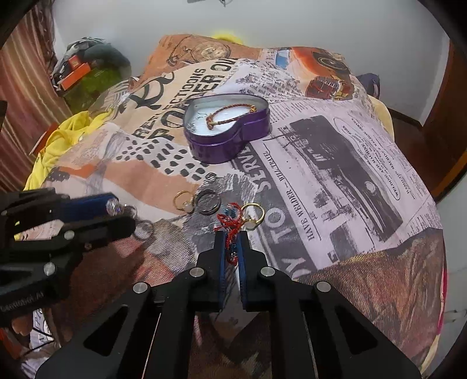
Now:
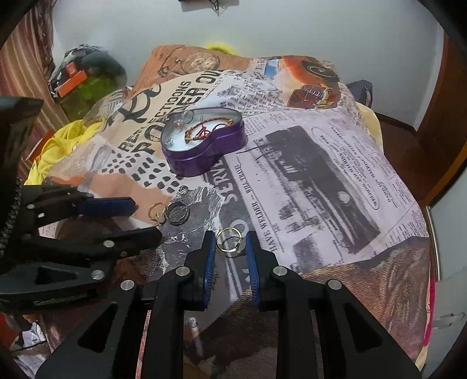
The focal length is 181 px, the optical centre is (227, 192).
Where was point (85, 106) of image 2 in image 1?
[89, 98]
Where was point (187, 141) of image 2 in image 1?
[210, 127]
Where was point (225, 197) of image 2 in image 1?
[258, 185]
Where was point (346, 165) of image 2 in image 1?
[368, 155]
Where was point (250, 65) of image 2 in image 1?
[261, 55]
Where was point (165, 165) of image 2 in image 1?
[187, 151]
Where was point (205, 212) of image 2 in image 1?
[238, 200]
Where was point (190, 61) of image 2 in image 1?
[200, 50]
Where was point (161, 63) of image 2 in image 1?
[169, 53]
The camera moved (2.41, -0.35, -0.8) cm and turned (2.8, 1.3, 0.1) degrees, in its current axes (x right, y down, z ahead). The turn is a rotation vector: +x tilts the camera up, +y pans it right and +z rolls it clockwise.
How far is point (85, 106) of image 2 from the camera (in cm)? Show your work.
In image 1: (89, 98)
Lens distortion: too large to triangulate
Depth ≈ 103.5 cm
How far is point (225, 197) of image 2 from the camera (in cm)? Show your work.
In image 1: (258, 185)
Lens distortion: small
Without the rotation = (258, 185) rotated by (-2.8, -1.3, -0.1) degrees = (254, 194)
Disparity in x = 254 - 225 = 29 px
Pixels from centre = 254 - 227 = 27 px
Depth = (focal length * move right - pixels from centre * move ahead) / disparity = (181 * 2.41 - 27 * (-0.8)) / 29 = (436.21 - (-21.6)) / 29 = 457.81 / 29 = 15.8 cm
